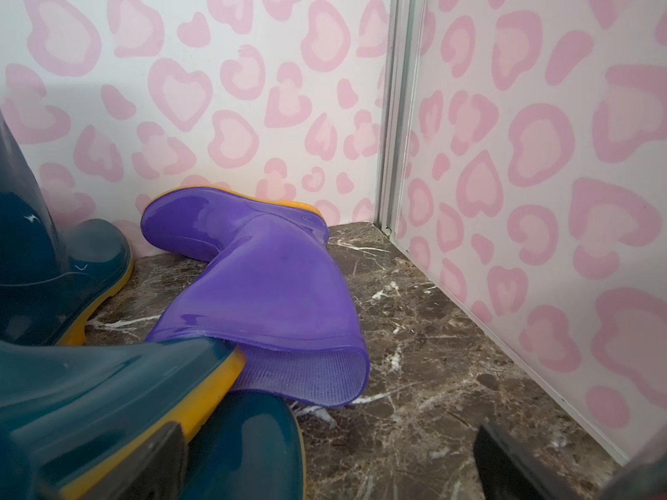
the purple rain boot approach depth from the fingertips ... 135 millimeters
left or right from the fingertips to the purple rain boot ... Left
